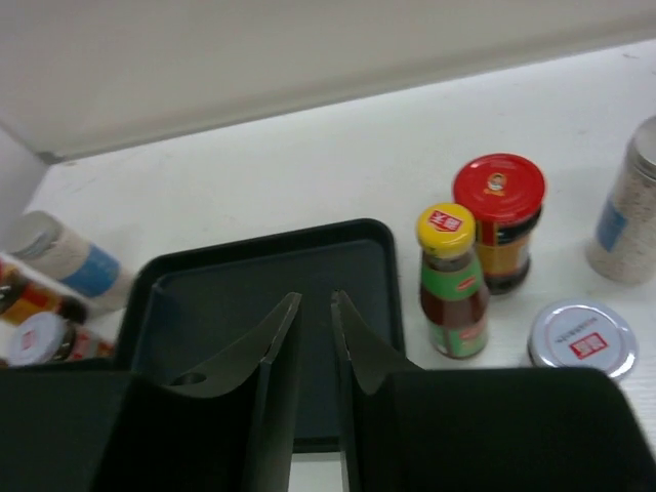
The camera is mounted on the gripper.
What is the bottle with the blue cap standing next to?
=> The bottle's cap is yellow, not blue; it stands next to a red-lidded jar.
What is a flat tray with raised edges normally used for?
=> Holding or carrying items
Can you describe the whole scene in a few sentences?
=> A dark gripper reaches over a white surface that holds a black tray with nothing visible in it. Jars and bottles stand to the right of the tray, and more containers appear blurred at the left edge.
For this photo, is the spot at (371, 182) or the yellow-capped bottle near (451, 283) closer to the camera?
=> Should be the yellow-capped bottle near (451, 283).
